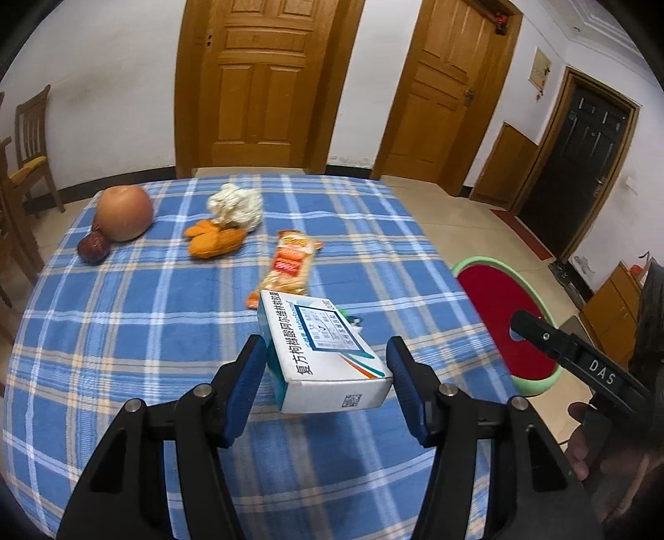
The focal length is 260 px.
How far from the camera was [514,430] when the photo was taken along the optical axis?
0.160 feet

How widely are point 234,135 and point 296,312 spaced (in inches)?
68.74

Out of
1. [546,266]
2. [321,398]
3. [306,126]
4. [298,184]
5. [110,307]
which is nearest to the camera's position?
[321,398]

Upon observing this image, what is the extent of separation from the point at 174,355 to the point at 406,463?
19.5 cm

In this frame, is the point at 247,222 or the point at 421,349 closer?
the point at 421,349

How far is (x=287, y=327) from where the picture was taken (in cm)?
11.4

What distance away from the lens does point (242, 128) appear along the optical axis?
1.428 m

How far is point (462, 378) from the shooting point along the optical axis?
0.659 feet

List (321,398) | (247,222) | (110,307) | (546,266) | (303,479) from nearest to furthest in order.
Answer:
(321,398)
(303,479)
(110,307)
(247,222)
(546,266)

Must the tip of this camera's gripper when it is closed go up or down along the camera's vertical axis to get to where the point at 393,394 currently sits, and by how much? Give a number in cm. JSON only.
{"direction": "down", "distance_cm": 6.0}

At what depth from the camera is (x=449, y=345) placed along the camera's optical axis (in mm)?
226

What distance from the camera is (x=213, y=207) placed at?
0.248m

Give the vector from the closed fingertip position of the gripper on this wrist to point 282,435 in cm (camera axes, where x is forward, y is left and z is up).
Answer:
(1.6, 3.1, -7.4)

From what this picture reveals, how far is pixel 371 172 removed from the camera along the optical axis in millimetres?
1727

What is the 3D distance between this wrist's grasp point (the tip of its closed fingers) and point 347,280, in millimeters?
136

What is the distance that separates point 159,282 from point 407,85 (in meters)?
1.770

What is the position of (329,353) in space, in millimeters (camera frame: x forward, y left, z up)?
(106, 0, -34)

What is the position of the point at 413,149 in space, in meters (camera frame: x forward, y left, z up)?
(1.881, -0.714, 1.052)

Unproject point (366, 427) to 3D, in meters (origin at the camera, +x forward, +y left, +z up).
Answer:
(0.161, -0.027, -0.111)

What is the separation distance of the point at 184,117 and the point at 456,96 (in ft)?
6.692

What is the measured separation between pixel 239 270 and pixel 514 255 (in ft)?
6.780

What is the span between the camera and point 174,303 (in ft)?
0.653

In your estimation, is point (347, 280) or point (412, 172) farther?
point (412, 172)

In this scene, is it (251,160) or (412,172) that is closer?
(251,160)

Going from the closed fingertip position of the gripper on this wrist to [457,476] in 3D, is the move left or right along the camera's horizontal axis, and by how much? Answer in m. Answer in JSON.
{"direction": "right", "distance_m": 0.030}

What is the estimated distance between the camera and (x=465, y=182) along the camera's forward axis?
2.027 meters

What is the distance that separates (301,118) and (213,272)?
5.369ft
